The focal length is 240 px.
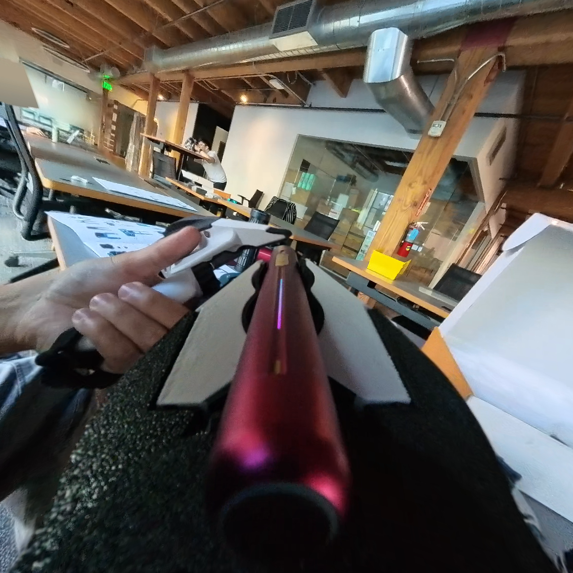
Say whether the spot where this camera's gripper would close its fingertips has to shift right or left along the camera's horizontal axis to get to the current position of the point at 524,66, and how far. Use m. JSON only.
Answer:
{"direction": "right", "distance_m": 2.973}

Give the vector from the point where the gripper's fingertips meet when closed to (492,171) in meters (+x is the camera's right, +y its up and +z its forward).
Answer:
(3.666, 2.031, 4.124)

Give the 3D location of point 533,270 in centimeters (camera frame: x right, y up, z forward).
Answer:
(41.5, 2.6, 40.4)

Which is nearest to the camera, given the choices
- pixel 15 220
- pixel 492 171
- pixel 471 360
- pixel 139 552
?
pixel 139 552

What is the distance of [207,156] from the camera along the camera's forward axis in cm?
300.9

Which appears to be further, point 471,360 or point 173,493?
point 471,360

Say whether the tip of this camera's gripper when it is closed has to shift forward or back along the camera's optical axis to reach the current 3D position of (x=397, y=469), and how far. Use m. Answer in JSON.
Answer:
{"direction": "back", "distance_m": 0.105}

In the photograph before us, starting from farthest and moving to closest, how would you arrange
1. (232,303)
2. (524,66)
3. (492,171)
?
1. (492,171)
2. (524,66)
3. (232,303)

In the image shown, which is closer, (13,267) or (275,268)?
(275,268)

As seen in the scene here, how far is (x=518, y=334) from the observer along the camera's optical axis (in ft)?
1.564

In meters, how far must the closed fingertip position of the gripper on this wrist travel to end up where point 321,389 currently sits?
0.110

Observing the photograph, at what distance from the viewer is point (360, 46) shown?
8.811 feet

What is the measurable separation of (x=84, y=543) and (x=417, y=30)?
11.293ft

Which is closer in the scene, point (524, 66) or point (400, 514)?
point (400, 514)

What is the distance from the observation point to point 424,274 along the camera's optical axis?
16.240 feet

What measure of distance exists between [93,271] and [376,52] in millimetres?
3431

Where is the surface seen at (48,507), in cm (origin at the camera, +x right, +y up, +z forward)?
(-28.6, -26.6, 28.9)

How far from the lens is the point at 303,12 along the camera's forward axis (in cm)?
271.4

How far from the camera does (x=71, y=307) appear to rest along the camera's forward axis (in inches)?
6.81

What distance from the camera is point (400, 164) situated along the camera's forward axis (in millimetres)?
4167

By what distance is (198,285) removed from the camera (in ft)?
0.649

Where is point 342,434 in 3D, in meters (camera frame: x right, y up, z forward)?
(0.012, -0.032, 0.052)

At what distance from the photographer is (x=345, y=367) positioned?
7.2 centimetres

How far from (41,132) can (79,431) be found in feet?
13.627

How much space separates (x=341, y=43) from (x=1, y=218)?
381.2 cm

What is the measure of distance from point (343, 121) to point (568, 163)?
4272mm

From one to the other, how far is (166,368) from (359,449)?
0.056m
